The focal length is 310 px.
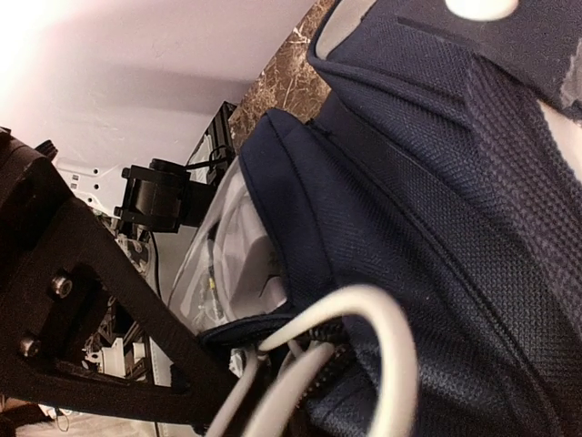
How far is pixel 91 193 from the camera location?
0.318 meters

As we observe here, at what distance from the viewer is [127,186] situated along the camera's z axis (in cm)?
33.3

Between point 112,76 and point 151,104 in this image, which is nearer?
point 112,76

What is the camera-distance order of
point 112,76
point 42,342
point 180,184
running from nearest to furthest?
point 42,342 → point 180,184 → point 112,76

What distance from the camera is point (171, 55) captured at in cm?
42.9

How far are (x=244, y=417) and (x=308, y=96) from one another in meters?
0.338

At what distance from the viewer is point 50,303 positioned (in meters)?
0.068

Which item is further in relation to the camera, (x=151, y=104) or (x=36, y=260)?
(x=151, y=104)

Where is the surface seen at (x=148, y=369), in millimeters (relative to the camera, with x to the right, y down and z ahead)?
(-339, 378, 676)

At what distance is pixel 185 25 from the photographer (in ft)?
1.282

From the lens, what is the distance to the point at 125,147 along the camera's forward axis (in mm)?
577

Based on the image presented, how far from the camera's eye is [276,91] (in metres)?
0.398

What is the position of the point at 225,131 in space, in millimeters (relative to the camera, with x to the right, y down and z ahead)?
(-95, -147, 503)

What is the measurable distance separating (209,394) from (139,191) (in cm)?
30.9

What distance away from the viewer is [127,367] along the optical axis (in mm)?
817

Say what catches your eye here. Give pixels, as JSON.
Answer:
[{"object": "clear pouch", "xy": [227, 264]}]

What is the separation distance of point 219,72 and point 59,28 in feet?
0.925
